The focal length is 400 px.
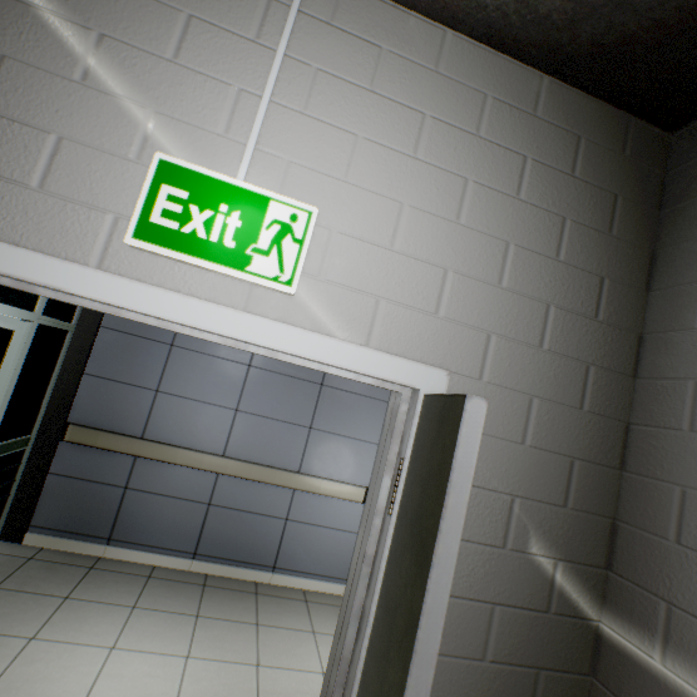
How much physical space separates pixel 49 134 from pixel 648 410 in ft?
6.69

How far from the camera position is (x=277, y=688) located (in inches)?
110

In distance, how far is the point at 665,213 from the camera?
1533mm

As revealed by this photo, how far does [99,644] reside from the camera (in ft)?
9.06

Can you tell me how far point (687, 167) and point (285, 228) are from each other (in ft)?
4.99

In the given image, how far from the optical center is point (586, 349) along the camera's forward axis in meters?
1.43

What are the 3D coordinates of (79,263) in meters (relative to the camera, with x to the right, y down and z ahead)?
(-0.73, -0.23, 1.07)

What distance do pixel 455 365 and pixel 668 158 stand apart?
4.11ft

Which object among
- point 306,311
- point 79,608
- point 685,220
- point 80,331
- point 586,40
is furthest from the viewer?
point 80,331

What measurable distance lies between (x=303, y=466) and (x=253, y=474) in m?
0.53

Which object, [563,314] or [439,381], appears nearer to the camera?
[439,381]

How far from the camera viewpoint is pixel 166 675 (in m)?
2.66

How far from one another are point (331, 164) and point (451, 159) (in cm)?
42

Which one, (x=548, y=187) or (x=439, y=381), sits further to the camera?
(x=548, y=187)

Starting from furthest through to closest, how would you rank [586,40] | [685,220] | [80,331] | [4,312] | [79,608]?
[80,331] → [79,608] → [4,312] → [685,220] → [586,40]

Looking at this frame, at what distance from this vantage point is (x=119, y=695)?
242 centimetres

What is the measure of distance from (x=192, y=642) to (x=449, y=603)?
106 inches

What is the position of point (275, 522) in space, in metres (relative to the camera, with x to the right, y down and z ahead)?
(-0.78, 1.82, 4.27)

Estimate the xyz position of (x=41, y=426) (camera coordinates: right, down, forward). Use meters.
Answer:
(-2.92, 0.74, 3.81)

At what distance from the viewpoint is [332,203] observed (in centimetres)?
125

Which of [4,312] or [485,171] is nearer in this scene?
[485,171]

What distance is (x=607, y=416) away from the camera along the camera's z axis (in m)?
1.43

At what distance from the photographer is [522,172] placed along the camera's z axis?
1.42m
